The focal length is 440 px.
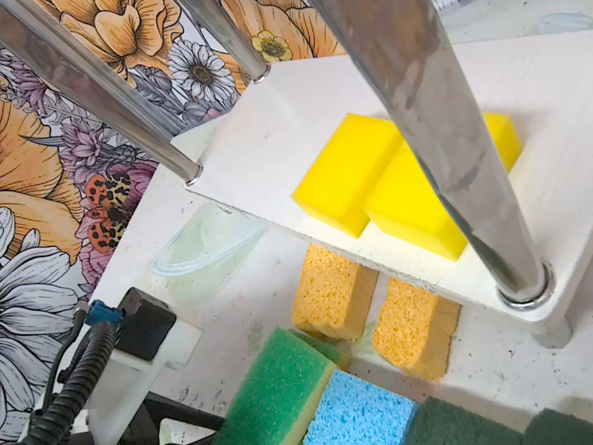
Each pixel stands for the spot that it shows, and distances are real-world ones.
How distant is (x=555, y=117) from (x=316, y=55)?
497mm

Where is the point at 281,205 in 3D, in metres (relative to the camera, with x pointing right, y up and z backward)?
(-0.012, 0.013, -0.428)

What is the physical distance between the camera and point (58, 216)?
850 millimetres

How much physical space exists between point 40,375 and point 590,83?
0.867 metres

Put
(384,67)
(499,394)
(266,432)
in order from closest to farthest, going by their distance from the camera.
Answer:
(384,67) → (499,394) → (266,432)

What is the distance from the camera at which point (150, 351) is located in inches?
10.87

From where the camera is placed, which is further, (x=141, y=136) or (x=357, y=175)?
(x=141, y=136)

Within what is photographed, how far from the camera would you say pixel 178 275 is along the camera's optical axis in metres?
0.632

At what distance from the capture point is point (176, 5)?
29.23 inches

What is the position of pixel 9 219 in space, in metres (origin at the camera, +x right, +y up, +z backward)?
(-0.458, -0.001, -0.798)

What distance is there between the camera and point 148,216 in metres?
0.814

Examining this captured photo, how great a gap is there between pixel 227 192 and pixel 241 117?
12.5 cm

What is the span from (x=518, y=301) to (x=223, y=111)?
77.6cm

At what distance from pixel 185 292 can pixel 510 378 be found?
0.435m

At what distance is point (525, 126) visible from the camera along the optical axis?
281mm

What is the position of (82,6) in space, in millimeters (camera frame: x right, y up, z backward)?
(-340, 325, -817)

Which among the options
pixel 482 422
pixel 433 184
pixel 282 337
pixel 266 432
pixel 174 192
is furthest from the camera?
pixel 174 192

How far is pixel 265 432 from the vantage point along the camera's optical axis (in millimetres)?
325

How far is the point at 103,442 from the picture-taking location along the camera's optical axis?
0.884 feet

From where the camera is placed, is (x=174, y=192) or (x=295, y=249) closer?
(x=295, y=249)

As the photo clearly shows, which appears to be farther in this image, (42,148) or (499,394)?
(42,148)

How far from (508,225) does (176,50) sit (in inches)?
29.60

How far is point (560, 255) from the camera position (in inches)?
8.62
